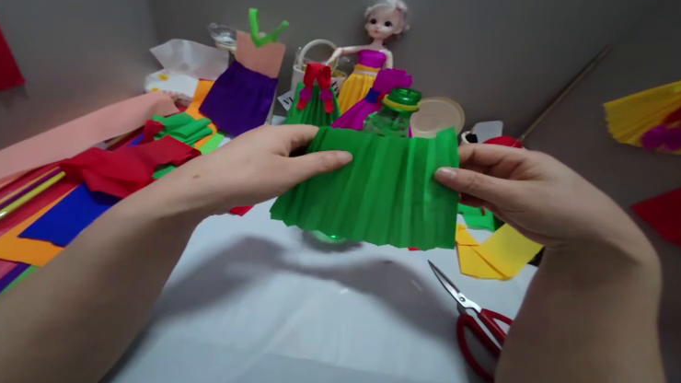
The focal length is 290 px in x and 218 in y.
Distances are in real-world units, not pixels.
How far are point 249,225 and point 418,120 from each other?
47.5 cm

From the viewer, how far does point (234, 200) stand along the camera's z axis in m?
0.162

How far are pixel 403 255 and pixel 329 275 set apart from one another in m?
0.111

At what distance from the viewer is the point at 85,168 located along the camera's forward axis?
31.3cm

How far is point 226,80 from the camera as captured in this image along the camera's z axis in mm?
490

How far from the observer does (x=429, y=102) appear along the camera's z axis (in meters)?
0.604

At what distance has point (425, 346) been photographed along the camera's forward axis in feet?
0.929

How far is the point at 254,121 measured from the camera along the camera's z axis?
0.501m

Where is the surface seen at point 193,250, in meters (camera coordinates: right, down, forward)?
(-0.169, 0.089, 0.309)

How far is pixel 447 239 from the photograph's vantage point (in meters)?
0.260

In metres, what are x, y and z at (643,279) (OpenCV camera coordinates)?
(0.183, 0.071, 0.191)

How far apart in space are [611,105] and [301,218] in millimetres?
506

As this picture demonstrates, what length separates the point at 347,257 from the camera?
356mm

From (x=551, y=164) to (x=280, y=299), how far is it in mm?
278

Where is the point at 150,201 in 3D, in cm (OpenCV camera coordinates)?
(-10.4, 0.7, 14.6)

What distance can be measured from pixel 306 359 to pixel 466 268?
25.0 centimetres

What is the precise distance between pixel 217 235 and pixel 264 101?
32.2 centimetres

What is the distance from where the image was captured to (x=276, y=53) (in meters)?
0.452
